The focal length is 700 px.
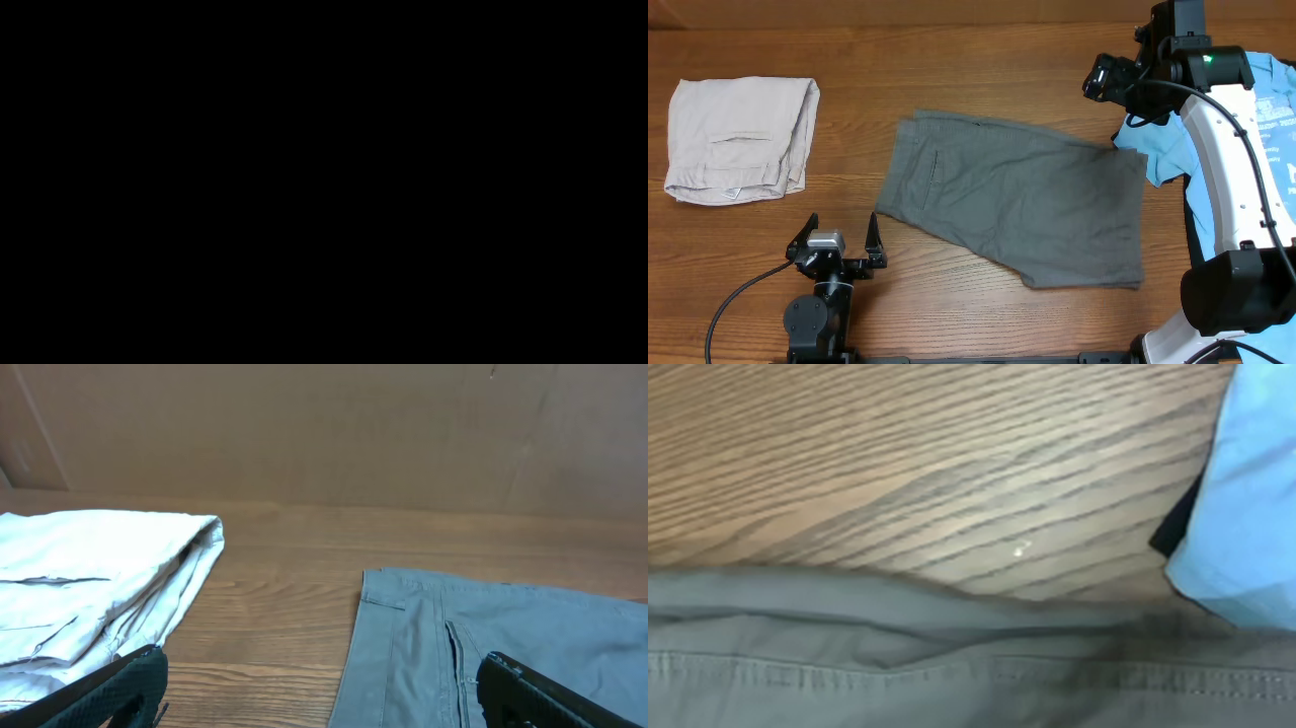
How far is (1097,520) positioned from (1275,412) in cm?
7.3

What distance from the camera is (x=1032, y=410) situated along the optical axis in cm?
30.2

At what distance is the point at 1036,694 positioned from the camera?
0.976 ft

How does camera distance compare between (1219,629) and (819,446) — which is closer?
(1219,629)

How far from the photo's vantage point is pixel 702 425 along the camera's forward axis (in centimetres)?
32.3

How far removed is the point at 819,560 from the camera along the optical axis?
0.315 meters

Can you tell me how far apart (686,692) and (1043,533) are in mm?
181

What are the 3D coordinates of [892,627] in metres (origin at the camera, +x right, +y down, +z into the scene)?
(-0.036, 0.036, 0.311)

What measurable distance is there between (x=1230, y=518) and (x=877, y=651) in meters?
0.149

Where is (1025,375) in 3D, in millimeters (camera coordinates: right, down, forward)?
(21, -70, 303)

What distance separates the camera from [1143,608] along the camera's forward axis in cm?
29.6

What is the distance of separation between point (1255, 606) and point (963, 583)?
0.364ft

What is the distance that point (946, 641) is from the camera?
30.6 cm

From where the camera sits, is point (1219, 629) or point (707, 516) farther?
point (707, 516)

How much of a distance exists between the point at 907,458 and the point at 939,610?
0.068 meters

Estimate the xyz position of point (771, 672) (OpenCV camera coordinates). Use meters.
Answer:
(-0.091, 0.058, 0.308)

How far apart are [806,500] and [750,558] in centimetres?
3.9

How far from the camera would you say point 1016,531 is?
30.3 cm

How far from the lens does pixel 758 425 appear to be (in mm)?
319

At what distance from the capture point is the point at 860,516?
0.312 meters
